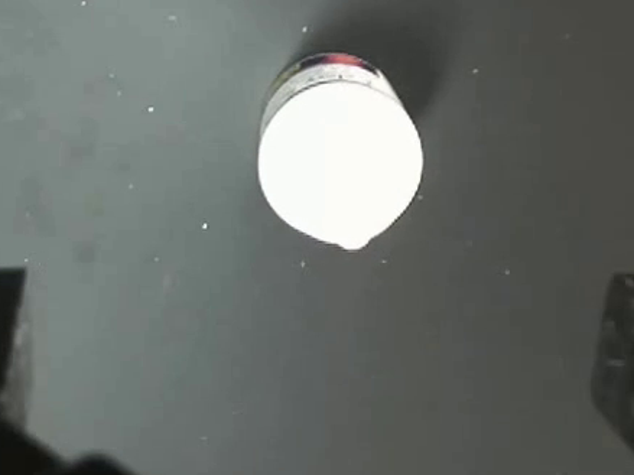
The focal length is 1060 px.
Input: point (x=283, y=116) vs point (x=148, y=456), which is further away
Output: Point (x=148, y=456).
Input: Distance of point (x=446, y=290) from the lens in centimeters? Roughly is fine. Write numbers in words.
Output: Forty-eight centimetres.
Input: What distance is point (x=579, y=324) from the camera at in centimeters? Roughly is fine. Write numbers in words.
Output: Forty-eight centimetres.
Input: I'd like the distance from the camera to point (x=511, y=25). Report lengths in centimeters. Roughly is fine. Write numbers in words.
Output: Forty-four centimetres.
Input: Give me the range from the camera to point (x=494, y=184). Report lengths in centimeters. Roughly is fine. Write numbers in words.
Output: Forty-six centimetres.
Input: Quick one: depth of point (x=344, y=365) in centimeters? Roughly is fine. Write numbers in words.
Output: Forty-nine centimetres.
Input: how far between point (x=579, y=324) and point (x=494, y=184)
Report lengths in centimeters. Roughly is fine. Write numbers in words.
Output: Seven centimetres.
